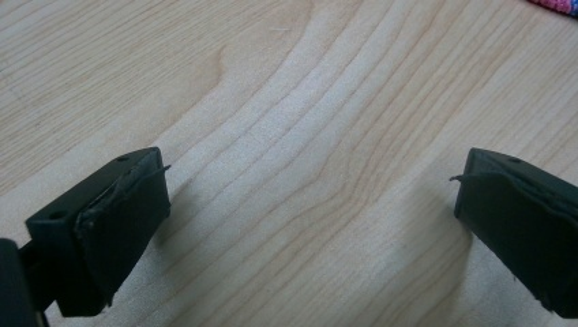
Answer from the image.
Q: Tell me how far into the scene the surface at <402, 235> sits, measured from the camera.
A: 92 mm.
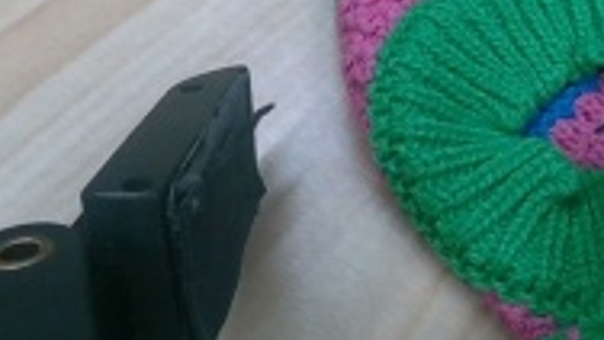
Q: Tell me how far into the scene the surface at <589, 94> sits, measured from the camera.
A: 94 mm.
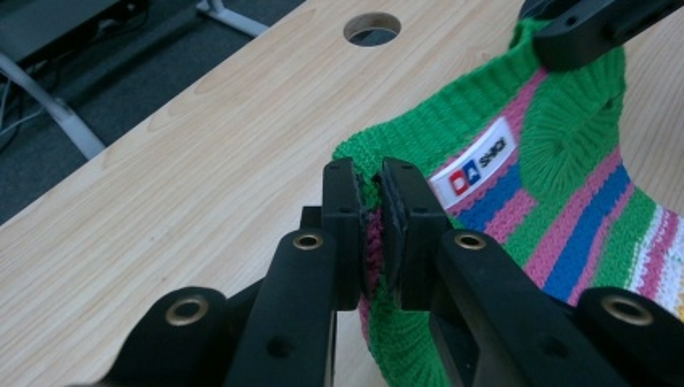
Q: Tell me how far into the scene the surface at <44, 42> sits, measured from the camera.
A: 1290 mm.
